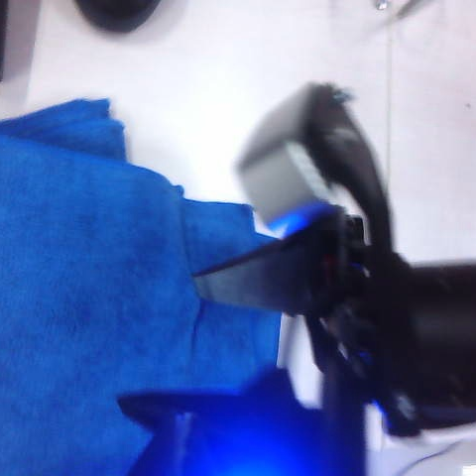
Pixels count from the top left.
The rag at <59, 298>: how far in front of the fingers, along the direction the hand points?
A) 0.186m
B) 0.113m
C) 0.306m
B
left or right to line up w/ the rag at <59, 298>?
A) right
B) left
B
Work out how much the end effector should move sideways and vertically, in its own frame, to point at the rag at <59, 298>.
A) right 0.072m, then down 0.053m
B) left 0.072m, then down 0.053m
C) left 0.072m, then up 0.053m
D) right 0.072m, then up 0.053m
B
